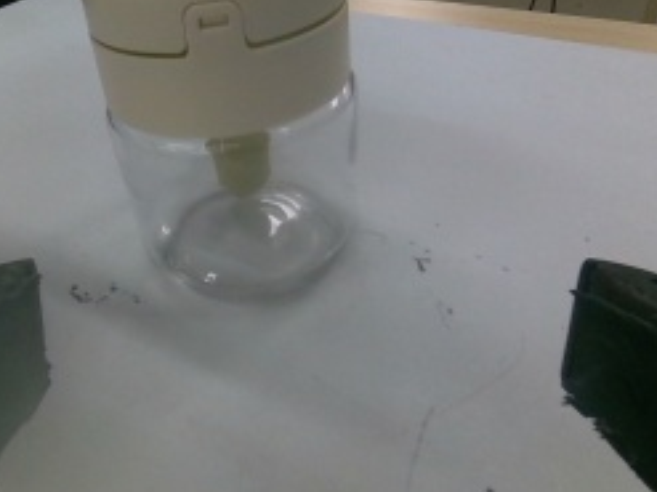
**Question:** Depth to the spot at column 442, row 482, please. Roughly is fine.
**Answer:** 158 mm

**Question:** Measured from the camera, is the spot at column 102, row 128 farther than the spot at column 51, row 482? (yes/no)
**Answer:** Yes

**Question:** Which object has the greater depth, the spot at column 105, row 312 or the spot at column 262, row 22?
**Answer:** The spot at column 105, row 312

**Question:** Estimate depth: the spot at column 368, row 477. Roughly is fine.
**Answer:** 159 mm

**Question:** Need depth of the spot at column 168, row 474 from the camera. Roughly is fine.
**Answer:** 158 mm

